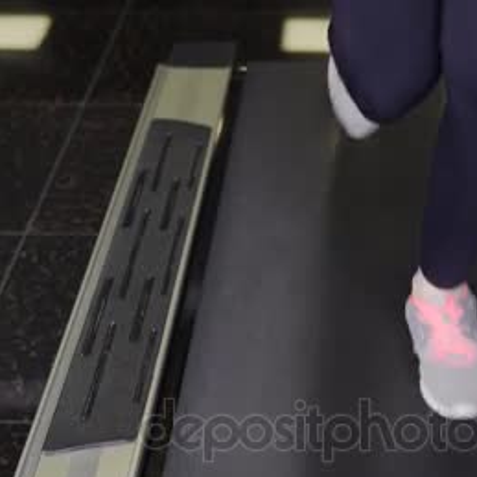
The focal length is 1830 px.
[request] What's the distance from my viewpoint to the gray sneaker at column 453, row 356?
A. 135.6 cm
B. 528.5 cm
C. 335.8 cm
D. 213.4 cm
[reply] D. 213.4 cm
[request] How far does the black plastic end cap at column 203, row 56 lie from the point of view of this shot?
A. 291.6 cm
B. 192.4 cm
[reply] A. 291.6 cm
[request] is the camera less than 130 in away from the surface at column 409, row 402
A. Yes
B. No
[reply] A. Yes
